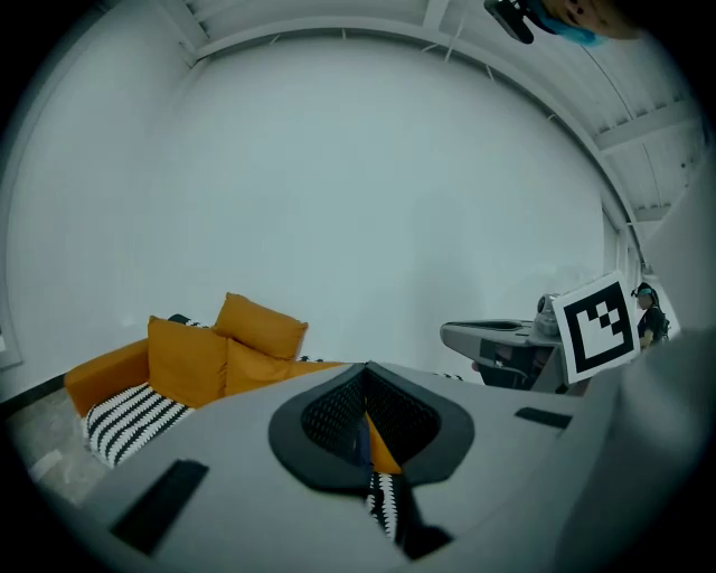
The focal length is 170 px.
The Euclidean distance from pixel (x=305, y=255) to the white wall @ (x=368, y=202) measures 329 mm.
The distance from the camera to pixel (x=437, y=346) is 684 mm.
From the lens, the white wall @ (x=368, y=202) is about 635 mm away.
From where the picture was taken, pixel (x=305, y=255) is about 641 mm away.
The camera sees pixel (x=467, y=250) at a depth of 660 mm.
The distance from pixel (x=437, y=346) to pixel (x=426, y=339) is 69 mm.
